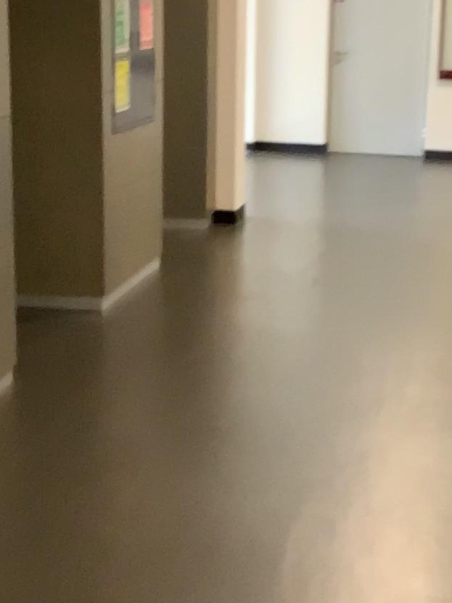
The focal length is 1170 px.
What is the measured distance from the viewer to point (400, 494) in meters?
3.78

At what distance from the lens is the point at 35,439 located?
167 inches

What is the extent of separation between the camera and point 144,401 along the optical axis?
457 centimetres

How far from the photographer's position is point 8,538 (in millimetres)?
3494

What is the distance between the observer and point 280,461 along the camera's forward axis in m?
4.04
